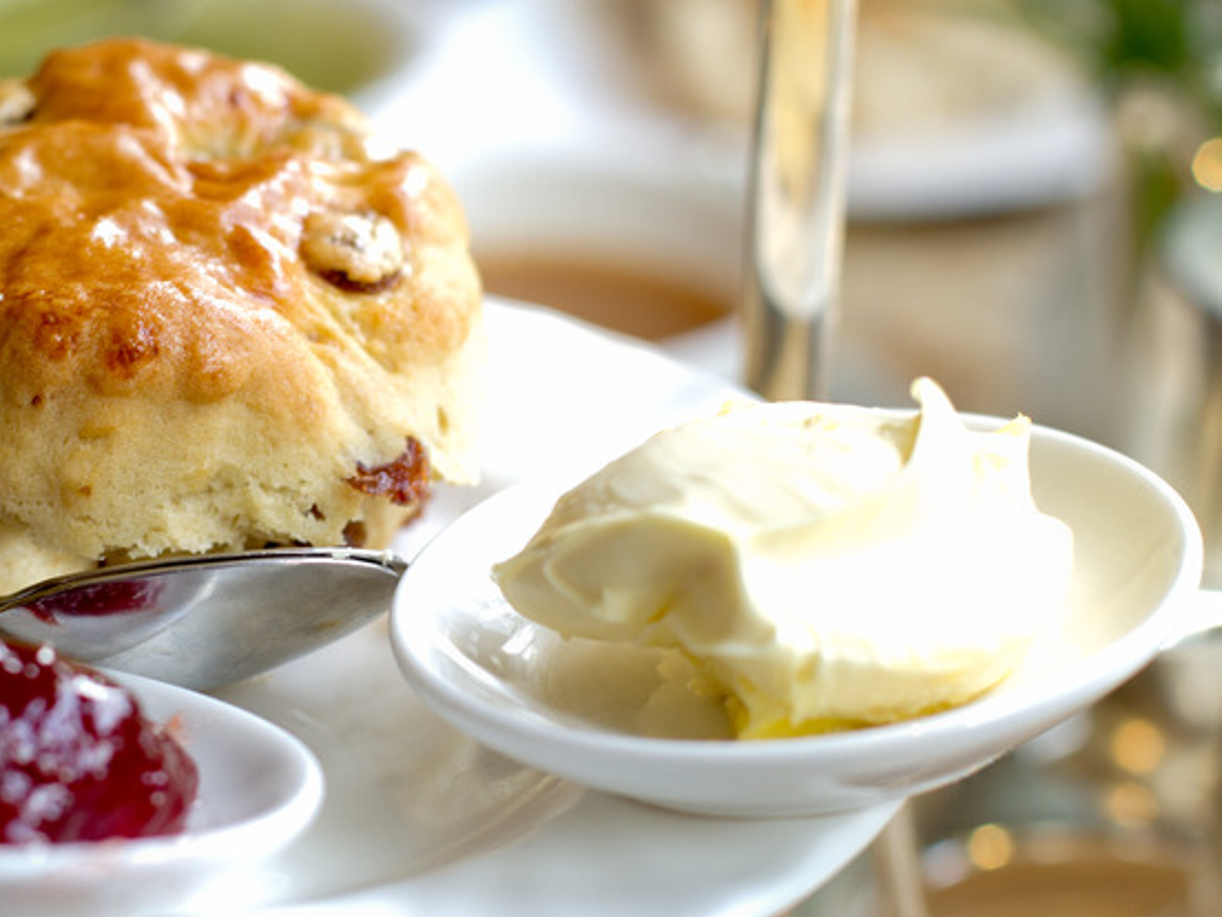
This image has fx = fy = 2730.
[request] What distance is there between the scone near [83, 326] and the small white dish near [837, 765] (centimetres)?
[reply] Estimated: 7.0 centimeters.
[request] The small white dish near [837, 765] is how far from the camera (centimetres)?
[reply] Roughly 18.8 centimeters.
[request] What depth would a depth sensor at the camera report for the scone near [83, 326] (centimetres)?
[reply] 21.6 centimeters, roughly.
